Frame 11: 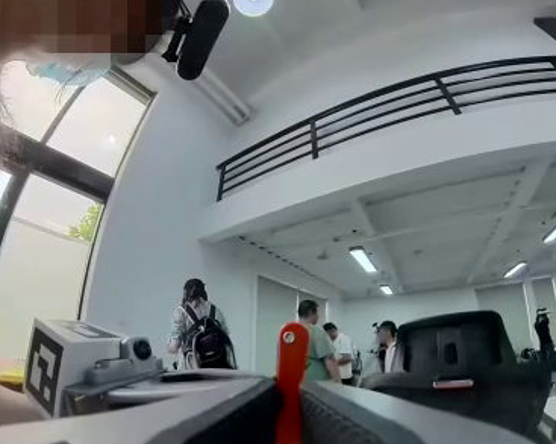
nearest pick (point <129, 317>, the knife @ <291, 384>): The knife @ <291, 384>.
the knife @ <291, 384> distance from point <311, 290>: 4.72m.
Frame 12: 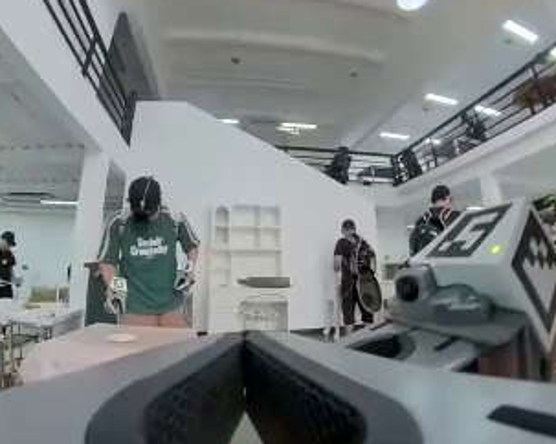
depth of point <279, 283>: 3.53m.
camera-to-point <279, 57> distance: 5.06m.
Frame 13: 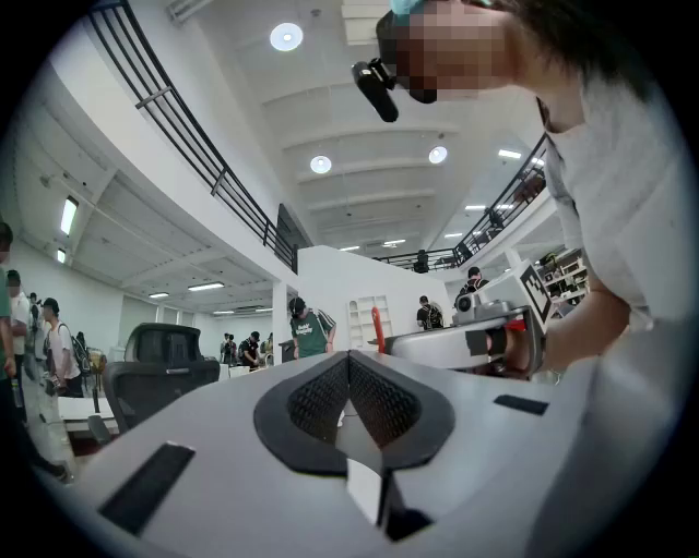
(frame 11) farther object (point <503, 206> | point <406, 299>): Point <406, 299>.
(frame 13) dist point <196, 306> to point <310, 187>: 5.41m.
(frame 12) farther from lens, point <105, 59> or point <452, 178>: Point <452, 178>.
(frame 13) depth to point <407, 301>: 3.69m.
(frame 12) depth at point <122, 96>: 3.45m.
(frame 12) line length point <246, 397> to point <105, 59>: 3.98m.
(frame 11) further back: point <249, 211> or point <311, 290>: Point <311, 290>.
